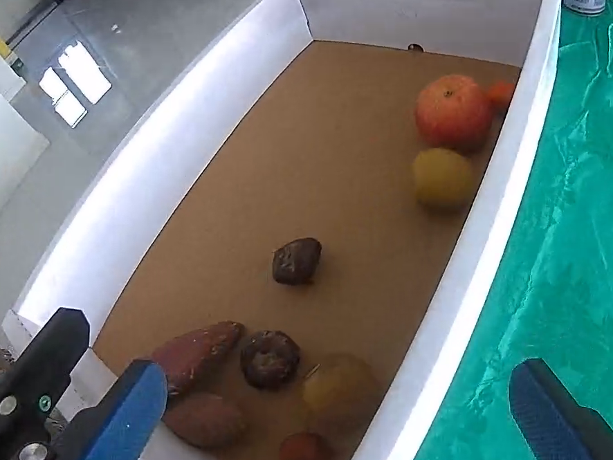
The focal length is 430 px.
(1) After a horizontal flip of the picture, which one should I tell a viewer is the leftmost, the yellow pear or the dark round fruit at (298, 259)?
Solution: the yellow pear
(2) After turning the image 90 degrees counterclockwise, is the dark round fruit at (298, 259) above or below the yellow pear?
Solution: below
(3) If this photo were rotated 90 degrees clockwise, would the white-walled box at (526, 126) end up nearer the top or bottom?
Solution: bottom
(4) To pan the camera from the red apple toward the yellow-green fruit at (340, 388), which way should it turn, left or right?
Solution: left
